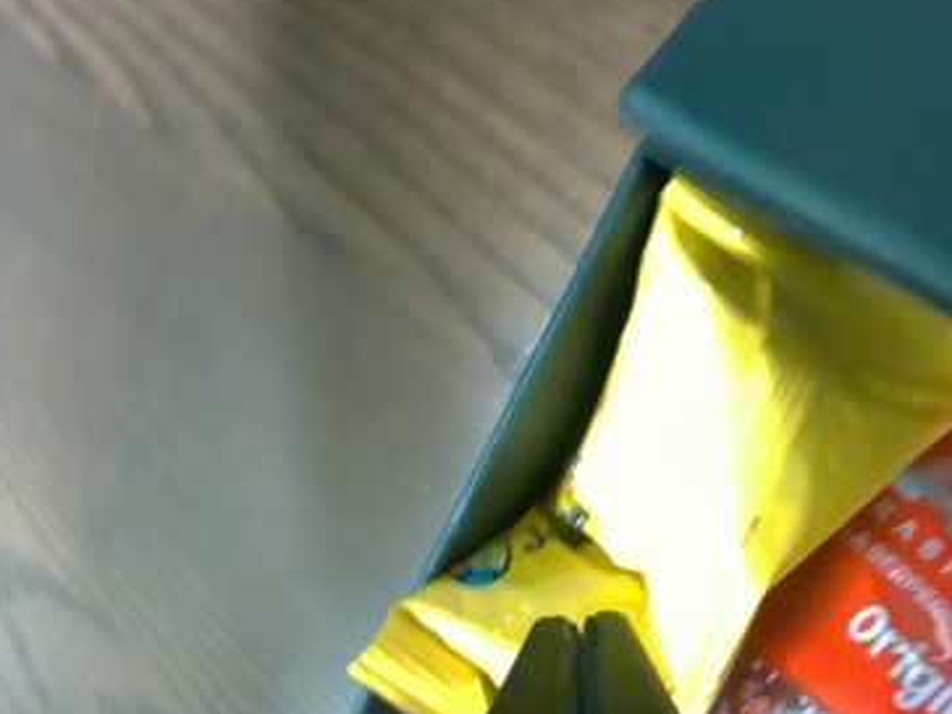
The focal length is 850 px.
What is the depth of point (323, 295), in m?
0.26
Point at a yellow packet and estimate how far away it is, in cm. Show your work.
Position in the image: (434, 662)
Opposite edges: (400, 711), (609, 562)
Size in pixels = √((609 − 400)² + (711 − 562)²) = 257 px
True size ≈ 4.3 cm
Distance from the camera = focal length × true size ÷ size in pixels = 850 × 4.3 ÷ 257 = 14.2 cm
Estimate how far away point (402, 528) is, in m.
0.25
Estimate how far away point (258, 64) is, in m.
0.27
